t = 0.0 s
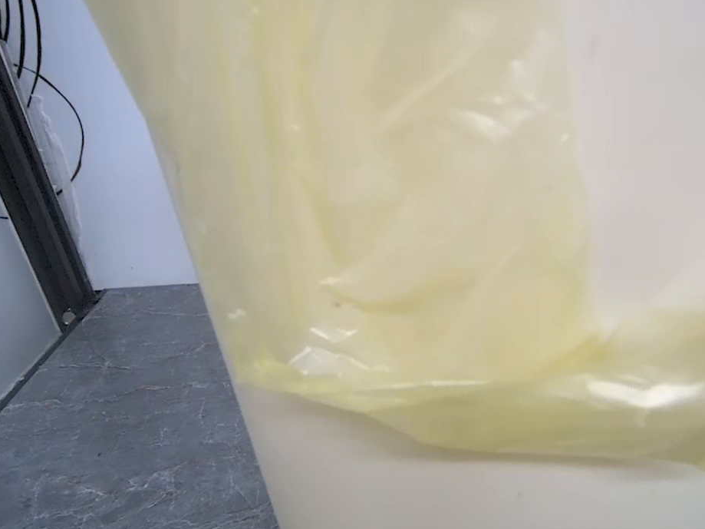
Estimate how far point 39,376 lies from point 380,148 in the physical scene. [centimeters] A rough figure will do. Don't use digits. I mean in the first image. Forty-one centimetres.
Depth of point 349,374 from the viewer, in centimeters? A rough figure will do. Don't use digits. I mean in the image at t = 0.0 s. Eleven centimetres.
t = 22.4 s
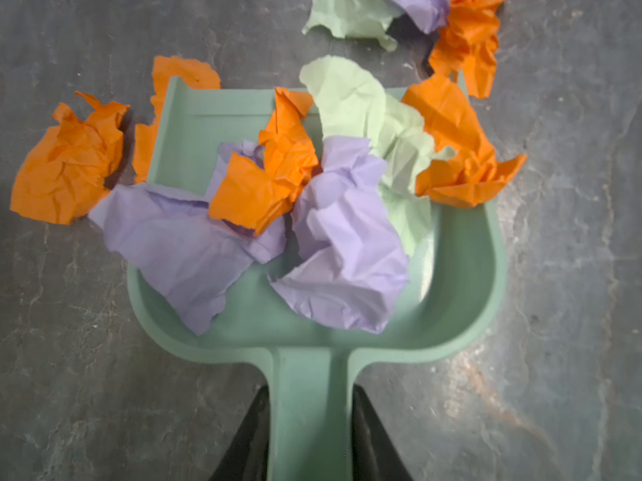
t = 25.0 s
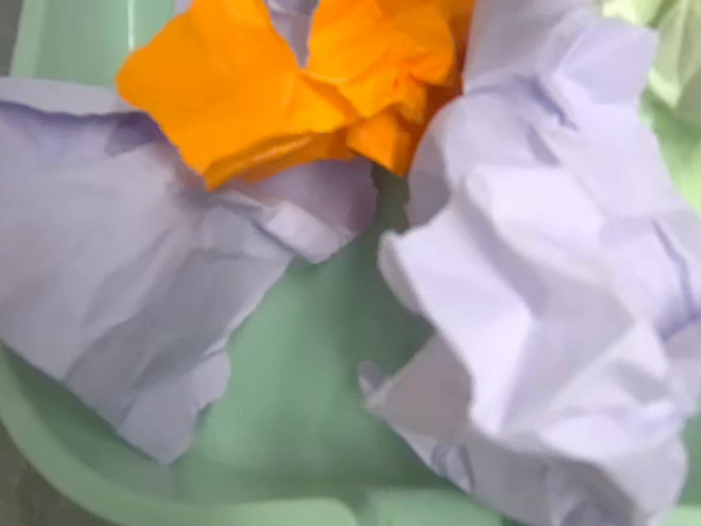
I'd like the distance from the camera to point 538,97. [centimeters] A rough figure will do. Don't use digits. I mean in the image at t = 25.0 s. Eight centimetres.
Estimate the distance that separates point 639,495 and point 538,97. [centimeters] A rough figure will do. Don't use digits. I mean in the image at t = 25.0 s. Four centimetres.
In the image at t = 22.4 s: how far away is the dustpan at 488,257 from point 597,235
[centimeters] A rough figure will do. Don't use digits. Seven centimetres.
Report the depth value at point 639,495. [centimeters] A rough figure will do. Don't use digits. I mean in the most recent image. Seven centimetres.
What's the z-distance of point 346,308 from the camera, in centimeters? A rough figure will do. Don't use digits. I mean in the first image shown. Eleven centimetres.
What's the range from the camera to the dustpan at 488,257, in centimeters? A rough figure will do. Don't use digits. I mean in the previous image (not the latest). Ten centimetres.
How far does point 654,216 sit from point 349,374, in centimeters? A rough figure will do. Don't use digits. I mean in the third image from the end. Six centimetres.
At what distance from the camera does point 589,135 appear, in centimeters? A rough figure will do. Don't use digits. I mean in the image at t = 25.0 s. Eight centimetres.
